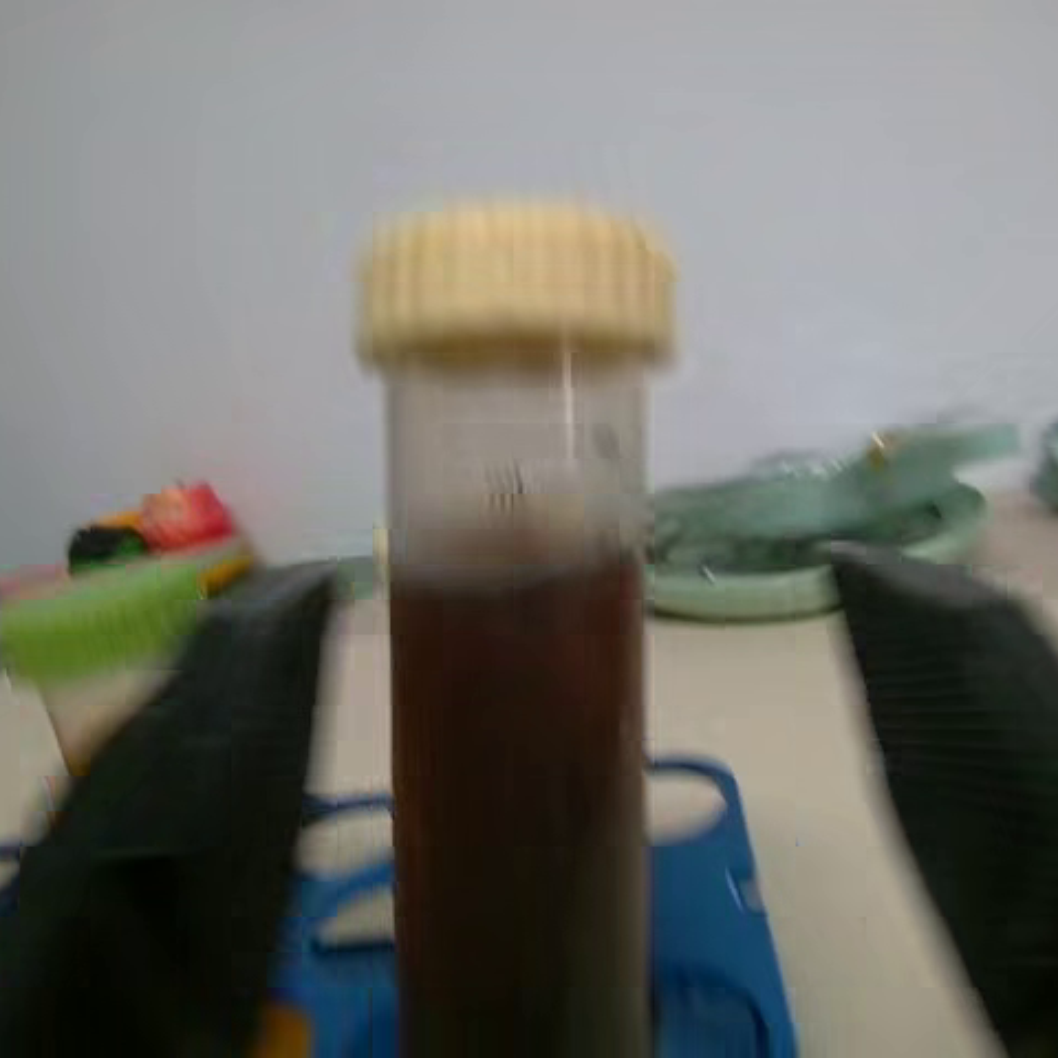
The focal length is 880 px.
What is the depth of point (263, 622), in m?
0.081
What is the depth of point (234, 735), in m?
0.071
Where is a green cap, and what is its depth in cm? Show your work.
Position in the image: (128, 616)
Opposite edges: (91, 574), (111, 669)
Size in the image = sqrt((111 - 91)**2 + (669 - 574)**2) = 97 px
Actual size ~ 1.6 cm
Distance = focal length * actual size / size in the image = 880 * 1.6 / 97 = 14.5 cm
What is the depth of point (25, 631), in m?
0.137
